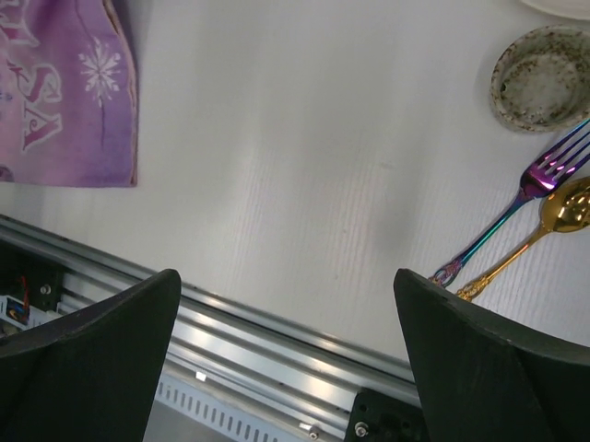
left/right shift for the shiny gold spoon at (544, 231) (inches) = right: 8.0
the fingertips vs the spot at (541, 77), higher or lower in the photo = lower
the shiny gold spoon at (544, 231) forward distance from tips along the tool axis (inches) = 3.8
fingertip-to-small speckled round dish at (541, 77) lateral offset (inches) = right: 7.7
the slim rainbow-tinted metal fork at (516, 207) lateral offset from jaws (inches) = right: 7.3
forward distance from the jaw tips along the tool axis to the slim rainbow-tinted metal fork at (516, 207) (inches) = 4.6
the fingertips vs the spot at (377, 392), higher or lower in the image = higher
